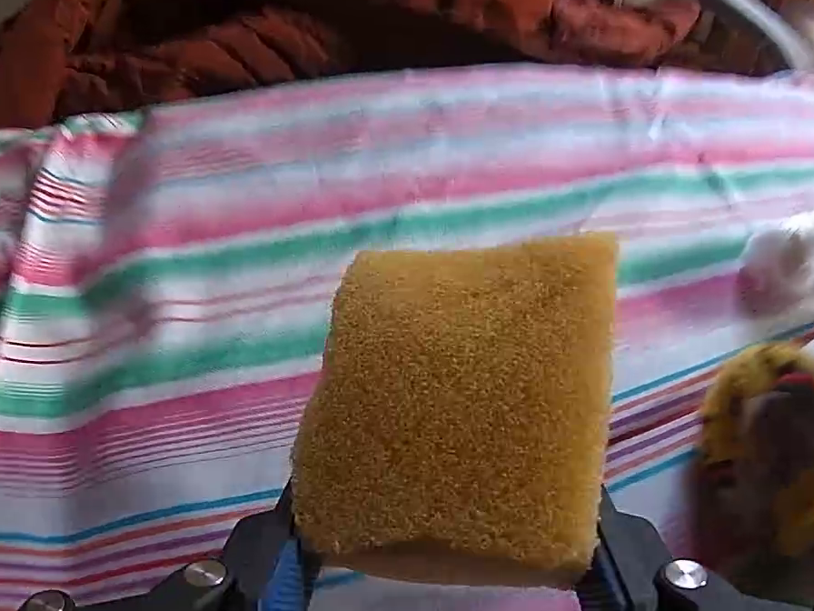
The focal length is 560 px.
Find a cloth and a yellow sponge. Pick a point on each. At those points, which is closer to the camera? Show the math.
Cloth: pixel (94, 308), depth ≈ 19.1 cm
Yellow sponge: pixel (452, 431), depth ≈ 8.7 cm
Comparison: 8.7 < 19.1
Closer to the camera: yellow sponge
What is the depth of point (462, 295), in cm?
9.7
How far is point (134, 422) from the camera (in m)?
0.16
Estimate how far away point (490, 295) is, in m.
0.10
